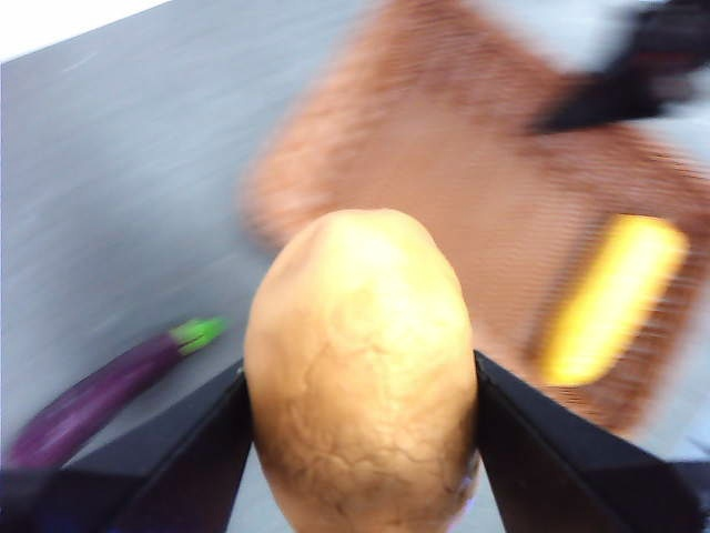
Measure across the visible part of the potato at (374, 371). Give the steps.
Physical size: about 4.8 cm
Edge pixels: (245, 371), (474, 371)
Apparent size = 474 - 245 = 229 px
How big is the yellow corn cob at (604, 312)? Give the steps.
Physical size: about 13.9 cm
Edge pixels: (562, 386), (659, 220)
Apparent size = sqrt((659 - 562)^2 + (386 - 220)^2) = 192 px
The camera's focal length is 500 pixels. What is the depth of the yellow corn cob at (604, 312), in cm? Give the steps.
Depth = focal length * physical size / apparent size = 500 * 13.9 / 192 = 36.2 cm
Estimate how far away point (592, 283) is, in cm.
36.5
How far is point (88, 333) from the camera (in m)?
0.429
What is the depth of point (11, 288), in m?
0.442
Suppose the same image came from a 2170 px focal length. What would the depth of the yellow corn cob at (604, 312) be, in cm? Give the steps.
Depth = focal length * physical size / apparent size = 2170 * 13.9 / 192 = 157.1 cm
